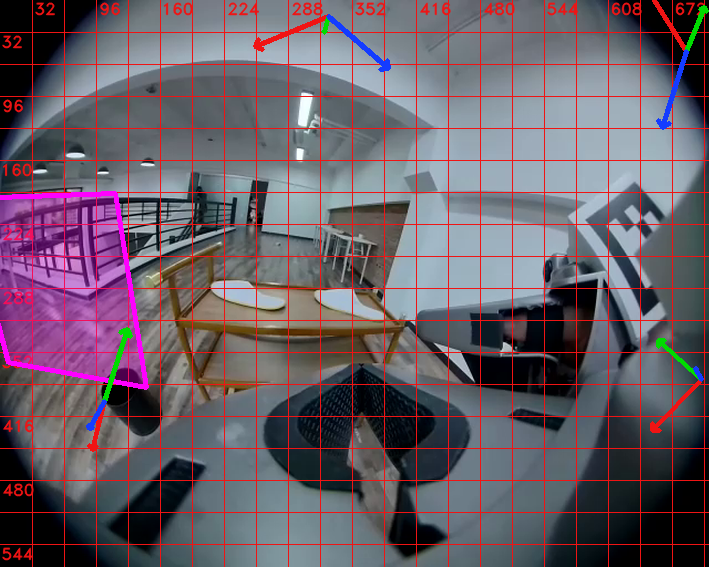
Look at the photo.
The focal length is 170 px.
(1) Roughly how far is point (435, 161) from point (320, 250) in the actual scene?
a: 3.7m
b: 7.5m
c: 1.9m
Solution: a
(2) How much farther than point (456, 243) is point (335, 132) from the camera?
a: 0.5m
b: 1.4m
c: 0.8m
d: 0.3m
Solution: b
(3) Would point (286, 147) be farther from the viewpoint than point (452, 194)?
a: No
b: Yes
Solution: b
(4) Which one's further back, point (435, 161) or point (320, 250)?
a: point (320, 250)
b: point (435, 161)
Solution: a
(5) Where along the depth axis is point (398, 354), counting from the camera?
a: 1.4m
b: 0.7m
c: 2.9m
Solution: a
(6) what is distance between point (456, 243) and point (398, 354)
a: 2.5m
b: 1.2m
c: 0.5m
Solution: b
